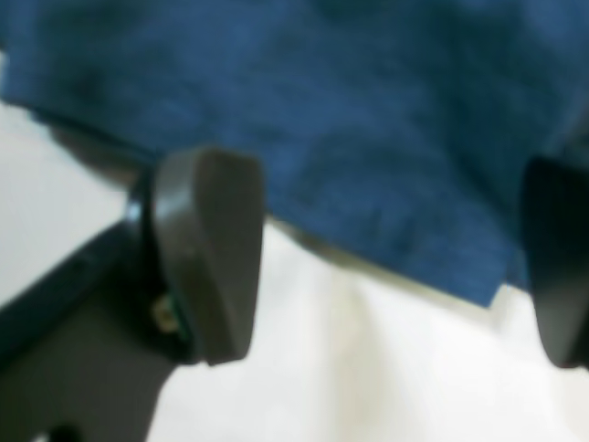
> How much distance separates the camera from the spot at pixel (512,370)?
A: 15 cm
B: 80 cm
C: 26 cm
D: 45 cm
A
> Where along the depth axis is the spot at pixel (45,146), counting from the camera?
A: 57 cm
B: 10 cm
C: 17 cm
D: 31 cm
C
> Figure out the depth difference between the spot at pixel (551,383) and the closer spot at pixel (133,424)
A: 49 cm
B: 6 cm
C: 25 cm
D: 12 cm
B
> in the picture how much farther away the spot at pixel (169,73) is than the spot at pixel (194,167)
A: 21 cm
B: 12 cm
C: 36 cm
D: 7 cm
D
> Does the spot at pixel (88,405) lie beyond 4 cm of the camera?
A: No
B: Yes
B
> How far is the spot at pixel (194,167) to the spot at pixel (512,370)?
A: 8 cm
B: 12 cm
B
